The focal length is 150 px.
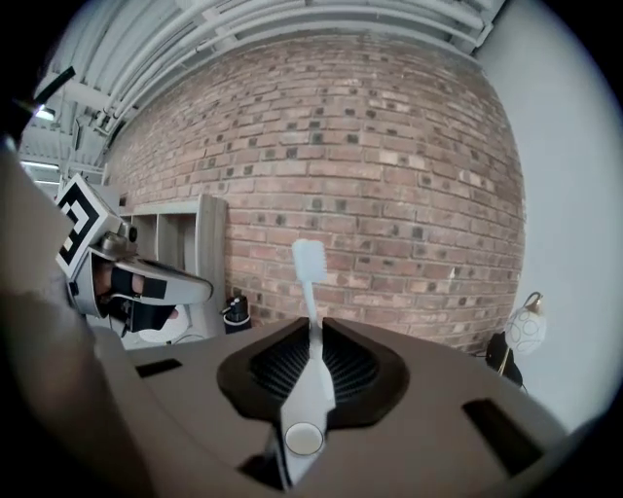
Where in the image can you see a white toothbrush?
(310,291)

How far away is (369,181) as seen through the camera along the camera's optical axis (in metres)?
0.43

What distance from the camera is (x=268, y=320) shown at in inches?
20.57

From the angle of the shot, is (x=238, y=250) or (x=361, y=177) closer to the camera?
(x=361, y=177)

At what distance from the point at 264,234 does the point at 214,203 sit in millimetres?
205

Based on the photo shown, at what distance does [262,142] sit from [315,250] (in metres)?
0.58

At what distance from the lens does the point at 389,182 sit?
1.380 feet

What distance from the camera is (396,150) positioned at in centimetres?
40.5

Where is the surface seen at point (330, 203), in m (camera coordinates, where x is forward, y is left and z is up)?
(0.453, -0.049, 0.140)

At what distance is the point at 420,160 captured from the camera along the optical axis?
1.299ft

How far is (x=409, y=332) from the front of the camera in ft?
1.48

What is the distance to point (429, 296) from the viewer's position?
0.43 meters

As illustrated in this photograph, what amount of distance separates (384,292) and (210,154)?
890 millimetres

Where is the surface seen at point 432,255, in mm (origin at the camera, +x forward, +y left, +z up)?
(420, -395, -24)

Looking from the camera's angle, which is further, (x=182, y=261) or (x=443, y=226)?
(x=182, y=261)

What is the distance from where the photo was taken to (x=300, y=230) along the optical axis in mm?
476

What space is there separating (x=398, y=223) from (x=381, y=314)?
1.027ft
